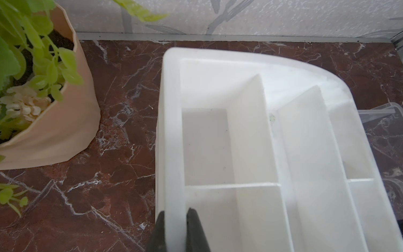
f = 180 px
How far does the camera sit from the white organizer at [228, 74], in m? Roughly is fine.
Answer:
0.13 m.
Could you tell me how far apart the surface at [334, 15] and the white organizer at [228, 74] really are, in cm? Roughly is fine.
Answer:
That's roughly 55 cm.
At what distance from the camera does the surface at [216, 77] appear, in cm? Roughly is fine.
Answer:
The camera is 13 cm from the surface at [216, 77].
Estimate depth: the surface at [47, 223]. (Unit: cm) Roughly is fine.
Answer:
The depth is 27 cm.
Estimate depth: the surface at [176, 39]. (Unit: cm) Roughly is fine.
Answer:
42 cm or so.
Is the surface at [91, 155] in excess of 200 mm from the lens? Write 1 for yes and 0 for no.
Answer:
1
